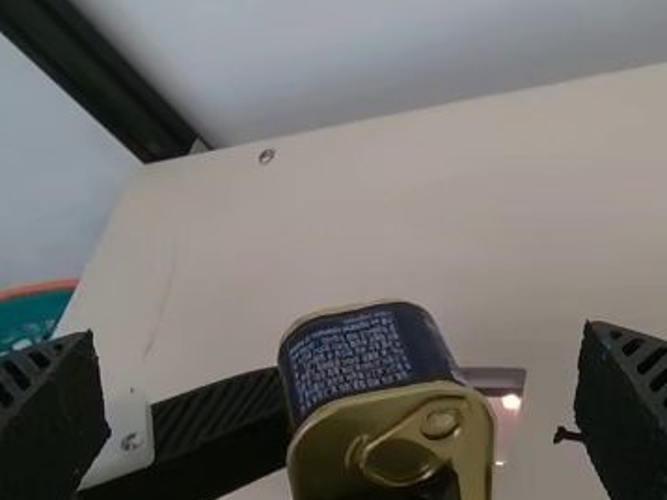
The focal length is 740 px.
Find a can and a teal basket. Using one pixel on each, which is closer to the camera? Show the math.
Can: pixel (384, 329), depth ~ 20.1 cm
Teal basket: pixel (12, 321), depth ~ 79.0 cm
Compare the depths: 20.1 < 79.0
Closer: can
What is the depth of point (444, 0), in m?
0.484
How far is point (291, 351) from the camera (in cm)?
20.7
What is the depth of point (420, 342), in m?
0.197
